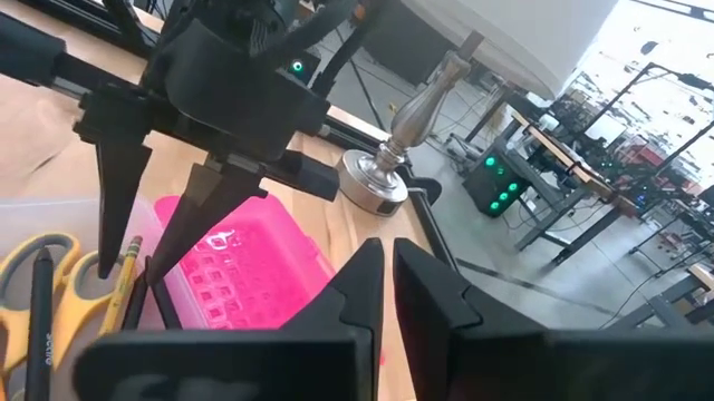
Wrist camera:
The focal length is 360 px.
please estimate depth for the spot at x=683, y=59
Approx. 359 centimeters
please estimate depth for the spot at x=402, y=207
Approx. 63 centimeters
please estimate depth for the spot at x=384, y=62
Approx. 504 centimeters
